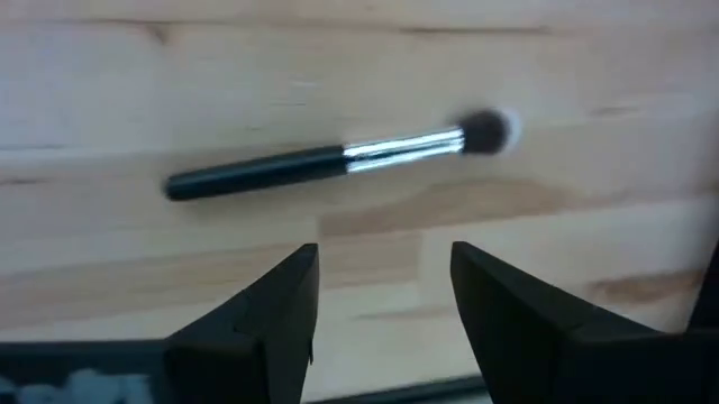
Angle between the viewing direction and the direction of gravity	26°
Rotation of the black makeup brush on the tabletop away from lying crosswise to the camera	5°
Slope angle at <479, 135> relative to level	0°
